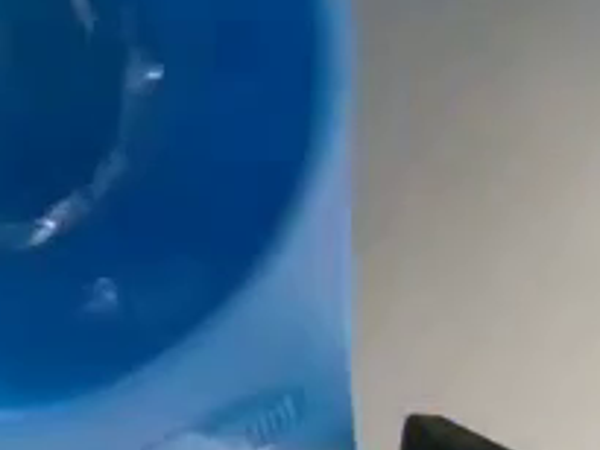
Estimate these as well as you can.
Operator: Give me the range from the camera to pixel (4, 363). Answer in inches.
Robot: It's 3.3in away.
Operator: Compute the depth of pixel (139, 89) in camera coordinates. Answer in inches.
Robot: Looks like 4.1in.
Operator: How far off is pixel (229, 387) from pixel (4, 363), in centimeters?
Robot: Somewhere around 2.1cm.
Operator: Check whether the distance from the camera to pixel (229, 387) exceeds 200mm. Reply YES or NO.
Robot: NO.
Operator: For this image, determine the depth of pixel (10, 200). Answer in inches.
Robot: 4.0in or so.
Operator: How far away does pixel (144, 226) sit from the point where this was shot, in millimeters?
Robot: It's 98mm away.
